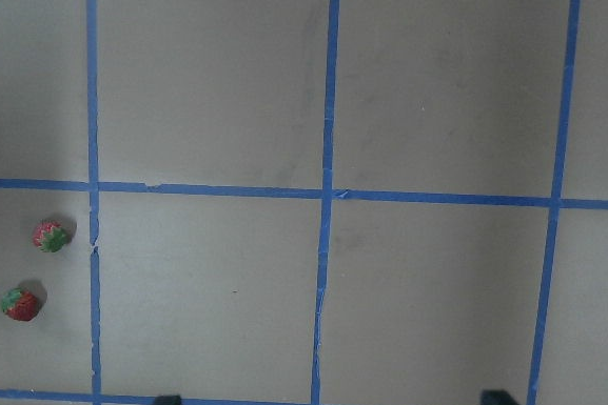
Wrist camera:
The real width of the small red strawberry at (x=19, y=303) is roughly 37 mm.
